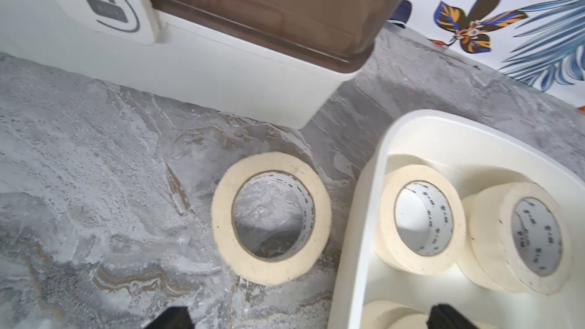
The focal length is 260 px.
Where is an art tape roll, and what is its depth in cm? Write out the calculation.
Location: (430, 255)
Edge pixels: (414, 272), (430, 167)
Apparent size = √((430 − 414)² + (272 − 167)²) = 106 px
True size ≈ 11.6 cm
Depth = focal length × true size / apparent size = 260 × 11.6 / 106 = 28.5 cm
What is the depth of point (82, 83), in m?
0.253
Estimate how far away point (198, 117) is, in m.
0.280
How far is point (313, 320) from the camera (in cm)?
26.7
